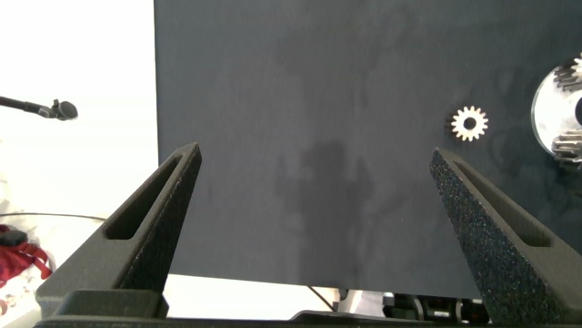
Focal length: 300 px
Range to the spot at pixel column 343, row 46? 39.4cm
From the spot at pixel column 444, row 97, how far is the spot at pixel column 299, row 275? 31.6cm
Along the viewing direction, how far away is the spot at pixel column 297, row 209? 42.3cm
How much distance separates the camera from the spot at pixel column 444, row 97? 38.5cm
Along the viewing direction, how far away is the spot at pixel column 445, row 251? 40.3cm
